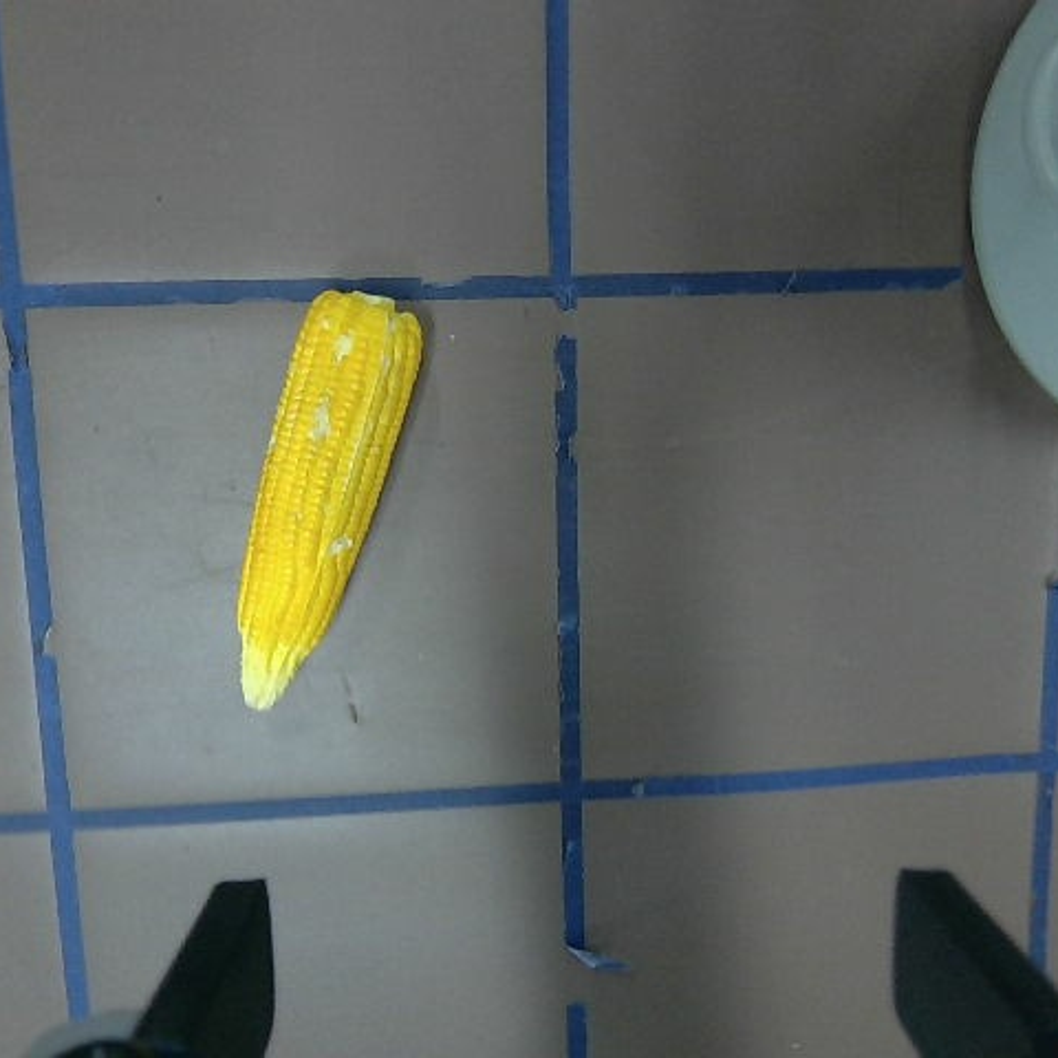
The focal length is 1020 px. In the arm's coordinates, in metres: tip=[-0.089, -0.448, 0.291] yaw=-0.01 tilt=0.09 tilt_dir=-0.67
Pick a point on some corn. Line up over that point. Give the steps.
Corn: pixel (353, 364)
Spot straight below the gripper: (476, 555)
Offset right in the picture ≈ -0.050 m
Offset up in the picture ≈ 0.085 m
Picture right, in the arm's axes = (cos(yaw), sin(yaw)) = (cos(-0.01), sin(-0.01)) = (1.000, -0.010)
Picture up, in the arm's axes = (-sin(yaw), cos(yaw)) = (0.010, 1.000)
Move = offset right * picture right + offset up * picture up = -0.050 * (1.000, -0.010) + 0.085 * (0.010, 1.000) = (-0.049, 0.086) m
Goal = tip + move = (-0.089, -0.448) + (-0.049, 0.086) = (-0.138, -0.362) m
Distance to move = sqrt((-0.049)^2 + 0.086^2) = 0.099 m
Lined up to begin with (within 0.02 m)? 0.099 >= 0.02, so no
